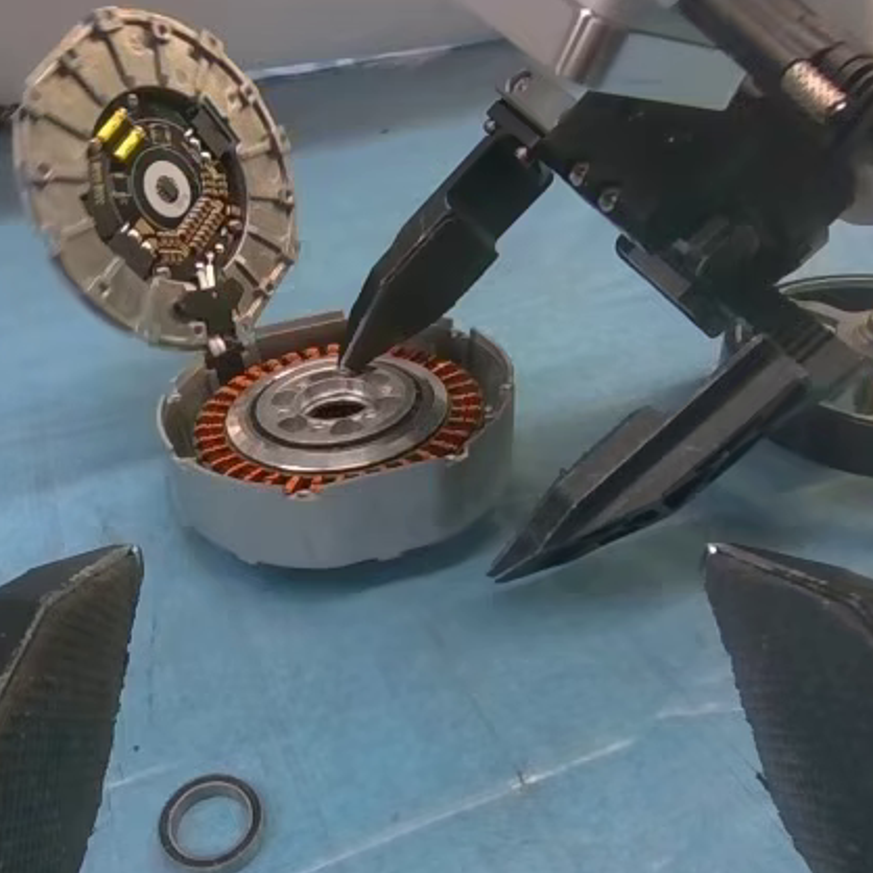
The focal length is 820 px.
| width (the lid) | 0.089 m |
